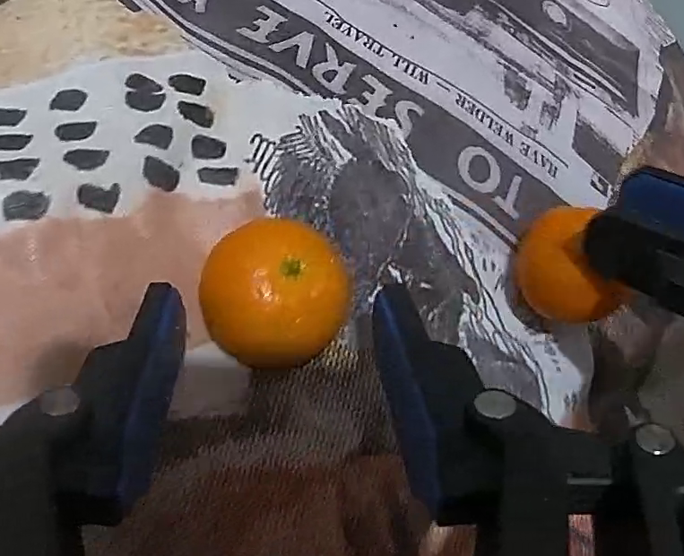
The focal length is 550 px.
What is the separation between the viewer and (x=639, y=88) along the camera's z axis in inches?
8.46

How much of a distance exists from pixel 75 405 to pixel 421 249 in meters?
0.10

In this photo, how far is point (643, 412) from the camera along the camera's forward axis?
0.548 ft

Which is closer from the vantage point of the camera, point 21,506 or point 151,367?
point 21,506

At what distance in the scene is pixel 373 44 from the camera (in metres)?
0.17

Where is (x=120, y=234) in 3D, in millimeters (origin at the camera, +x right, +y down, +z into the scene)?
(-53, -9, 125)

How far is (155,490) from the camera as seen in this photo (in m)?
0.11

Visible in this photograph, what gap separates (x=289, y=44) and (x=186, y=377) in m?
0.11

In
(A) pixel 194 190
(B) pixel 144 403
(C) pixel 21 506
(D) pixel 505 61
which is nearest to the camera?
(C) pixel 21 506

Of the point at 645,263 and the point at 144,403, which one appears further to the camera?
the point at 645,263

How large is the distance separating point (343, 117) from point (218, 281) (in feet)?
0.23

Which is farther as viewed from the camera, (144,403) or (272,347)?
(272,347)

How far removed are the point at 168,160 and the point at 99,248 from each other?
0.03m

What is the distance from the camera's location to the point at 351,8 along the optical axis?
0.573ft

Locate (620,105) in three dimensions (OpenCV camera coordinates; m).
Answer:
(0.119, -0.066, 0.203)

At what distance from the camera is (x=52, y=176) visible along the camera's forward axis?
12.2 centimetres

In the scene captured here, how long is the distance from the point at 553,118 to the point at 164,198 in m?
0.14

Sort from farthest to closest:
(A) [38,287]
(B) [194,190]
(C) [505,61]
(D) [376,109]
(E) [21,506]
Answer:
(C) [505,61]
(D) [376,109]
(B) [194,190]
(A) [38,287]
(E) [21,506]

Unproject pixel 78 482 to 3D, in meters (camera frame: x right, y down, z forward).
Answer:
(-0.036, 0.031, 0.070)

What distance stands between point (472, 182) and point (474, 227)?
0.01m

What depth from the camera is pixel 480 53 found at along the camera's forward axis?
0.18 metres

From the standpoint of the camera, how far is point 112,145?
13.1cm

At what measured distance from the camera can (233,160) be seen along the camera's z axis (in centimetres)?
14.4
